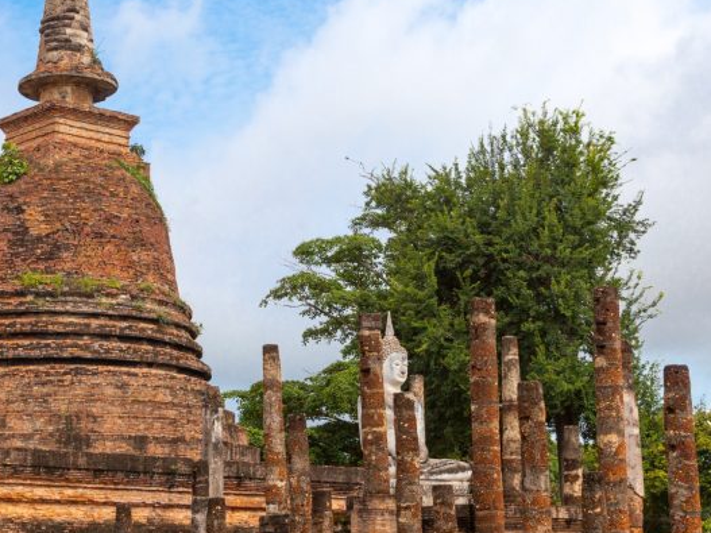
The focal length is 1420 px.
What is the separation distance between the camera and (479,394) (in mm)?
23898

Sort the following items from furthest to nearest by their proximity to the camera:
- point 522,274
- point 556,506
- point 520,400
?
point 522,274
point 556,506
point 520,400

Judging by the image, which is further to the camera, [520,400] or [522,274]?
[522,274]

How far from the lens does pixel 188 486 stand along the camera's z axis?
26.8m

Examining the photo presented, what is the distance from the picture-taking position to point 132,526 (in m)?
25.5

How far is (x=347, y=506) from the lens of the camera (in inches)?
1151

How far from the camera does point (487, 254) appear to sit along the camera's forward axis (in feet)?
117

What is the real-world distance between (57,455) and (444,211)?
48.7 ft

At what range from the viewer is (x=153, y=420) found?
2771 centimetres

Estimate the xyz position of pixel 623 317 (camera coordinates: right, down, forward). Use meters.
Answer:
(6.65, 1.26, 35.76)

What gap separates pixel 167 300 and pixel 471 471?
7652mm

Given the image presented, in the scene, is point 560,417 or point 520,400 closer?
point 520,400

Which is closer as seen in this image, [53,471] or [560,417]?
[53,471]

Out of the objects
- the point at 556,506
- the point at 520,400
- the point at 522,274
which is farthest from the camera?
the point at 522,274

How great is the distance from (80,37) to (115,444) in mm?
9625

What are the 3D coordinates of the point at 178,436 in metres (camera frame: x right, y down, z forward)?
(-3.46, 3.33, 27.77)

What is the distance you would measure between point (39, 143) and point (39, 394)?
600 cm

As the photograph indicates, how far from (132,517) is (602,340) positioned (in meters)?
9.66

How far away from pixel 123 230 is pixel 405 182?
36.4 ft

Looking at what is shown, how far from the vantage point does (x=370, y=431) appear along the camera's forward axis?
80.4ft

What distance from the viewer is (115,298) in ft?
94.4

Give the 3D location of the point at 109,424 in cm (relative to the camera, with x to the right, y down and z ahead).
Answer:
(-472, 304, 2721)

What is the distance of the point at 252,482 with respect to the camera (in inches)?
1098
